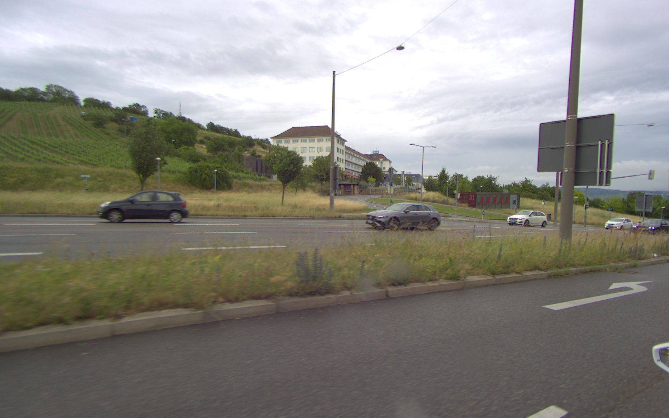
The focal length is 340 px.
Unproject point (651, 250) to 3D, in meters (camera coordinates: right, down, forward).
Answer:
(11.61, 1.37, 12.68)

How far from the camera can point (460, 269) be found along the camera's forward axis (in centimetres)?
719

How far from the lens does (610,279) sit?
803 centimetres

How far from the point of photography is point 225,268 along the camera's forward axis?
5.74 m

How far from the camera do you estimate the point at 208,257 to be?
22.7 ft

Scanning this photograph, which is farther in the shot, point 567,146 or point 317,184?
point 317,184

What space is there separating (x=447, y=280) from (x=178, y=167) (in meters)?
69.3

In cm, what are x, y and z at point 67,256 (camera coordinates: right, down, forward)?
(-484, 78, 616)

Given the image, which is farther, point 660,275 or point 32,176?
point 32,176

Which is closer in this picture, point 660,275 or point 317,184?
point 660,275

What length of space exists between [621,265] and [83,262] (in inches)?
534

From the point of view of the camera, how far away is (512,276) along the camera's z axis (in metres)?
7.81

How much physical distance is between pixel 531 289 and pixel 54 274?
8.20 metres

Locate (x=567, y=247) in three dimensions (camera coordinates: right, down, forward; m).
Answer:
(6.45, 0.96, 9.61)

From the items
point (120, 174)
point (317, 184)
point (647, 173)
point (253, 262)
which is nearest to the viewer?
point (253, 262)

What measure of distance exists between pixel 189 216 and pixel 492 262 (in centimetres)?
1404

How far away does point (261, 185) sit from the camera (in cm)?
6475

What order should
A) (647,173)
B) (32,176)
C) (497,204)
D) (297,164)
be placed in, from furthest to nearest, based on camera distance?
1. (497,204)
2. (32,176)
3. (647,173)
4. (297,164)

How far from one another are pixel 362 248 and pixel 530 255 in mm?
4527

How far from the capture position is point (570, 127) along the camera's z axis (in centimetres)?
1201

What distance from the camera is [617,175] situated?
133ft

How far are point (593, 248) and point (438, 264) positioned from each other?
6.18 m

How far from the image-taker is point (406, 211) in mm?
18303
